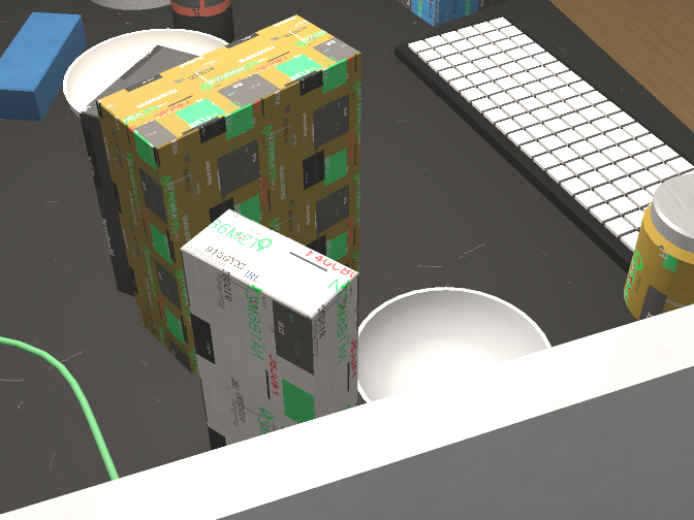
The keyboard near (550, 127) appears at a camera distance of 88.1 centimetres.
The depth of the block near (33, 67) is 92.1 centimetres.
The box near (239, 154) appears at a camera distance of 61.1 centimetres.
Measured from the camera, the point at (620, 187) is 82.0 centimetres away.
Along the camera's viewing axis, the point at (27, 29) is 97.1 centimetres out.
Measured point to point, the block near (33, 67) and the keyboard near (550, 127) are 47.4 centimetres apart.
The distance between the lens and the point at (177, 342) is 68.7 centimetres.
